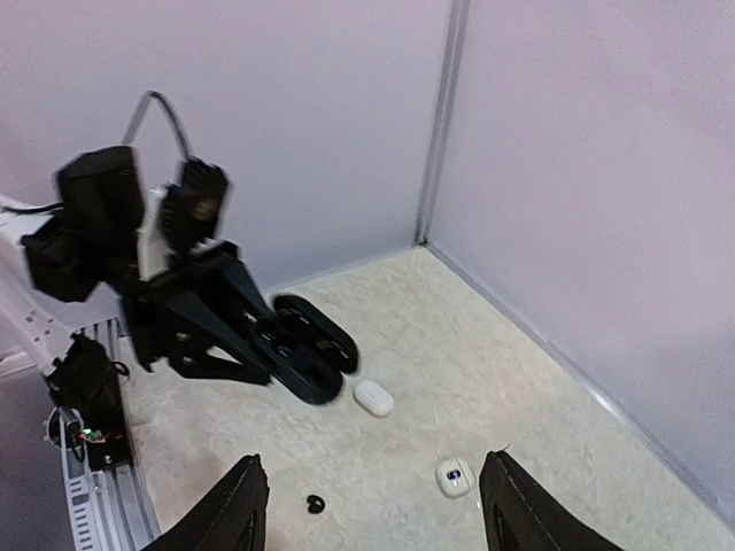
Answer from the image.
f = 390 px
point (516, 401) depth value ... 0.593m
point (470, 330) depth value ... 0.723m
point (168, 458) depth value ... 0.456m
point (308, 219) depth value ... 0.778m
point (603, 26) depth value ... 0.443m
